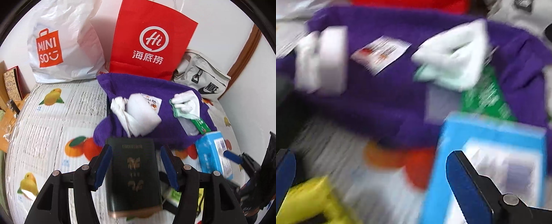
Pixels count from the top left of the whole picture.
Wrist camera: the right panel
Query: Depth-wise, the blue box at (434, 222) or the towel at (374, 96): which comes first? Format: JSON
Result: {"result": "blue box"}
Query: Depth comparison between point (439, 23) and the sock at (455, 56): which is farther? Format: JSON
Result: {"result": "point (439, 23)"}
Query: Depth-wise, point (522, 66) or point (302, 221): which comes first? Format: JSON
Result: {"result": "point (302, 221)"}
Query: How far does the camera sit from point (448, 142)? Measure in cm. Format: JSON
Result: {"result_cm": 16.8}
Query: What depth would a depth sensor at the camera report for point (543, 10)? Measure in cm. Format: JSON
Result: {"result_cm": 27.6}
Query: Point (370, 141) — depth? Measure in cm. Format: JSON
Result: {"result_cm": 23.4}
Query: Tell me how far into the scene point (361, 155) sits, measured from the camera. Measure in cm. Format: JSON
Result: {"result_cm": 22.5}
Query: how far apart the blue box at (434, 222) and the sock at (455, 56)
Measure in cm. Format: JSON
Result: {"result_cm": 18.3}
